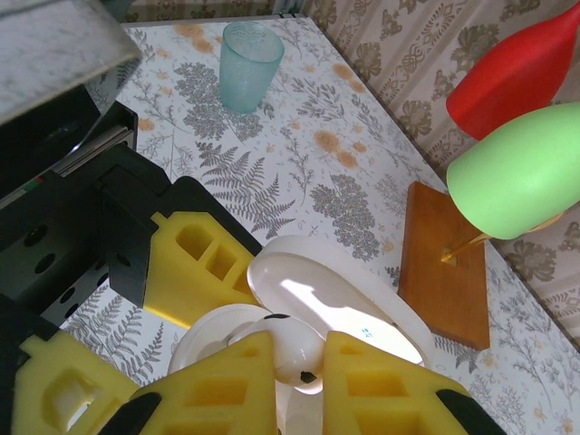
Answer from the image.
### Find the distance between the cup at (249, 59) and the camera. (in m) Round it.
0.41 m

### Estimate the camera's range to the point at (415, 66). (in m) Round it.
0.57 m

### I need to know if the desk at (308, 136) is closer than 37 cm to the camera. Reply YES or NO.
NO

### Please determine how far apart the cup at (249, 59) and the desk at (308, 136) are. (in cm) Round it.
15 cm

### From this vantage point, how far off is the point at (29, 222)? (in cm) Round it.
8 cm

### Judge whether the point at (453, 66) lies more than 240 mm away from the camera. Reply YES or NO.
YES

